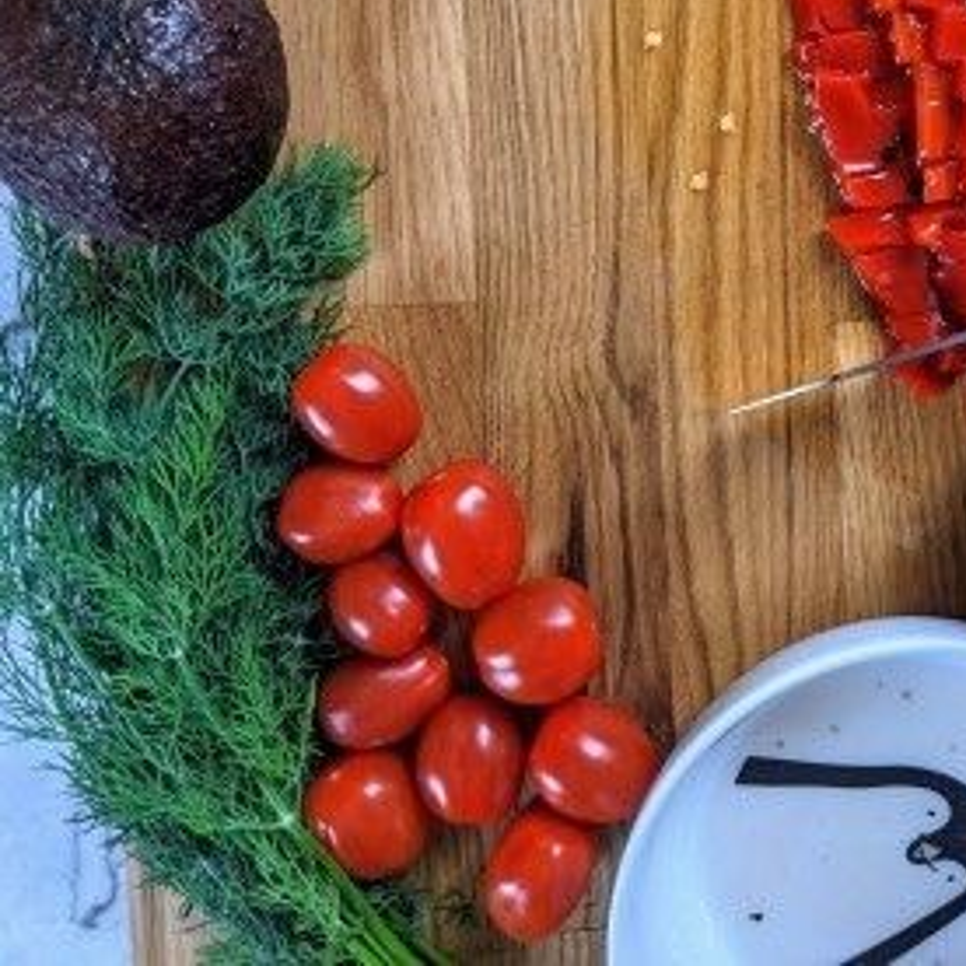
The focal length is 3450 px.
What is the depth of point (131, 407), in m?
0.79
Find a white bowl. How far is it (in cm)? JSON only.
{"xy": [925, 820], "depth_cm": 81.0}
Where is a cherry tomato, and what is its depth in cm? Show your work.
Position in the image: (467, 533)
Edges: (456, 463), (474, 607)
Size in pixels = √((474 - 456)² + (607 - 463)²) = 145 px
True size ≈ 3.3 cm
Depth = focal length × true size / size in pixels = 3450 × 3.3 / 145 = 78.5 cm
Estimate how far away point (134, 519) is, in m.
0.78
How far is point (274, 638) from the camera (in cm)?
79.2
